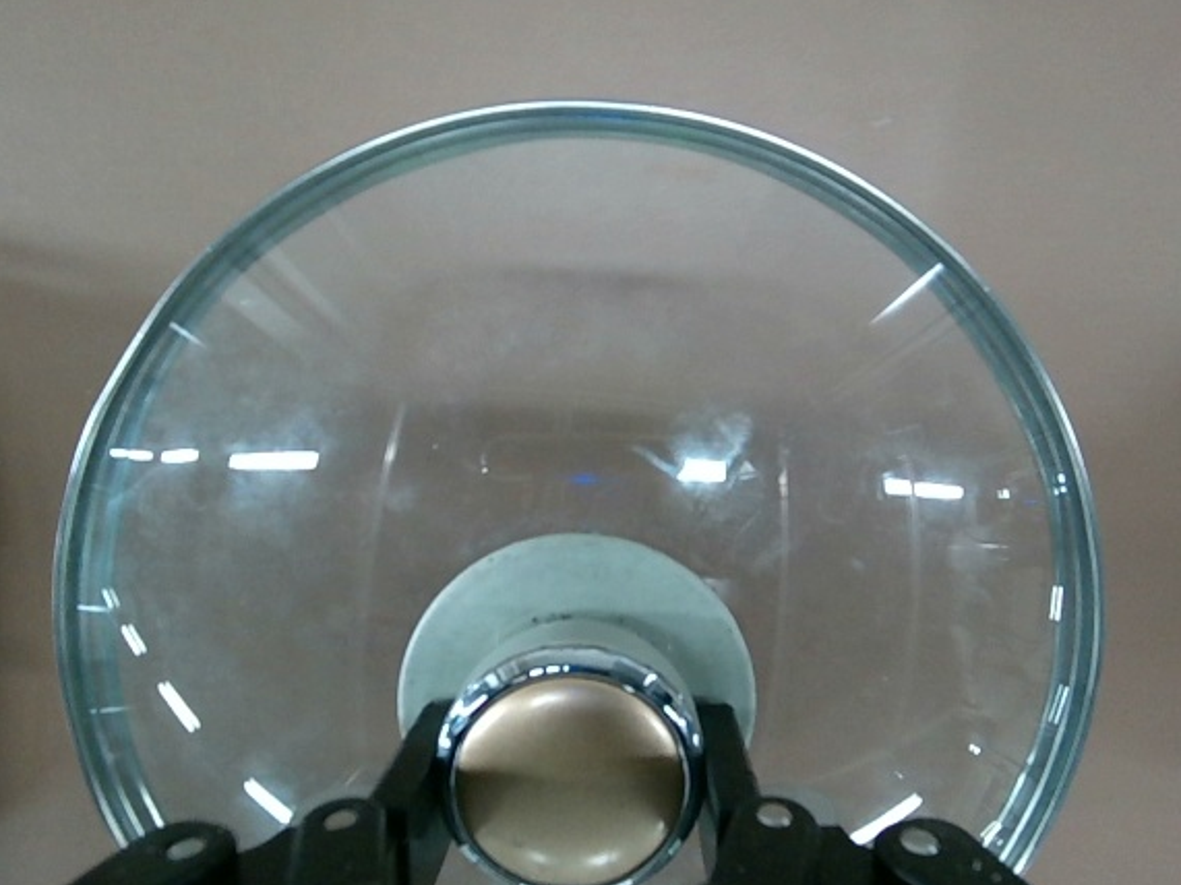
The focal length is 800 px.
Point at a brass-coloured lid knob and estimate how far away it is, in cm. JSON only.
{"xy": [567, 784], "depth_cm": 12.9}
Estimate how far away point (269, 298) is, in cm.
19.5
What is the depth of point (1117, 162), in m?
0.36
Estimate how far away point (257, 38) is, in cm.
34.5
